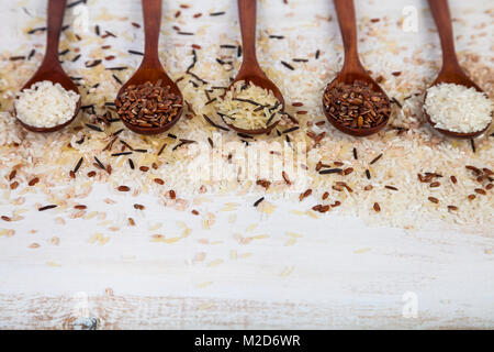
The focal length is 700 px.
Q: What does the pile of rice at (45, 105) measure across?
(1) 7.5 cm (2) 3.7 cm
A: 2
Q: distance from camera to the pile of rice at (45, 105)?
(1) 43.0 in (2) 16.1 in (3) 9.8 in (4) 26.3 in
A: 2
